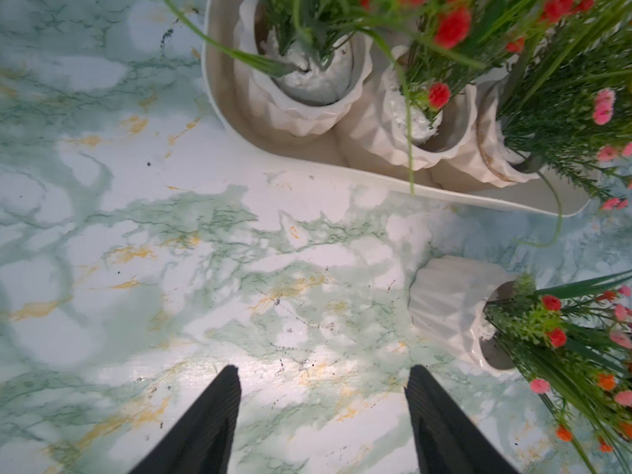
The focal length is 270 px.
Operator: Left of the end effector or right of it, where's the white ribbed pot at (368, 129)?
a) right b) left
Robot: a)
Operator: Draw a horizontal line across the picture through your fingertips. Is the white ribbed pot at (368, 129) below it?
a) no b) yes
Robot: a)
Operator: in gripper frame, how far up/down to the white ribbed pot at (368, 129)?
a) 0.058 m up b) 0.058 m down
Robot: a)
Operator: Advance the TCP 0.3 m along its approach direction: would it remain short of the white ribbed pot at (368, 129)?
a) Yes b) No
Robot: b)
